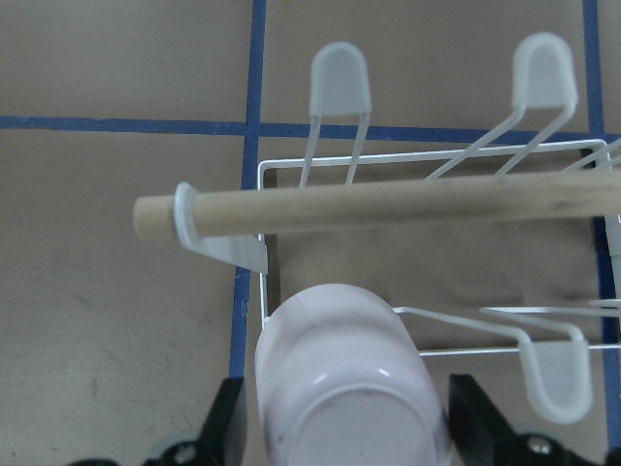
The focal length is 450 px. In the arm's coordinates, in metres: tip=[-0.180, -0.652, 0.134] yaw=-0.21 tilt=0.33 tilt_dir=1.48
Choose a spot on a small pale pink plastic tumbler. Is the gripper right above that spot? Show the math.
Small pale pink plastic tumbler: pixel (345, 398)
Going straight down, the gripper lands at: (345, 395)
Gap right in the image ≈ -0.001 m
Gap up in the image ≈ 0.003 m
Image right, in the arm's axes = (cos(yaw), sin(yaw)) = (cos(-0.21), sin(-0.21)) = (0.978, -0.208)
Image up, in the arm's axes = (-sin(yaw), cos(yaw)) = (0.208, 0.978)
Move = gap right * image right + gap up * image up = -0.001 * (0.978, -0.208) + 0.003 * (0.208, 0.978) = (0.000, 0.003) m
New position = tip + move = (-0.180, -0.652) + (0.000, 0.003) = (-0.180, -0.649) m
Length of the move = sqrt(0.000^2 + 0.003^2) = 0.003 m
Lined up (within 0.02 m)? 0.003 < 0.02, so yes
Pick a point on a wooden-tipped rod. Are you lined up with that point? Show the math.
Wooden-tipped rod: pixel (388, 202)
Going straight down, the gripper lands at: (345, 395)
Gap right in the image ≈ 0.013 m
Gap up in the image ≈ 0.057 m
Image right, in the arm's axes = (cos(yaw), sin(yaw)) = (cos(-0.21), sin(-0.21)) = (0.978, -0.208)
Image up, in the arm's axes = (-sin(yaw), cos(yaw)) = (0.208, 0.978)
Move = gap right * image right + gap up * image up = 0.013 * (0.978, -0.208) + 0.057 * (0.208, 0.978) = (0.025, 0.053) m
New position = tip + move = (-0.180, -0.652) + (0.025, 0.053) = (-0.155, -0.599) m
Length of the move = sqrt(0.025^2 + 0.053^2) = 0.059 m
Lined up (within 0.02 m)? 0.059 >= 0.02, so no
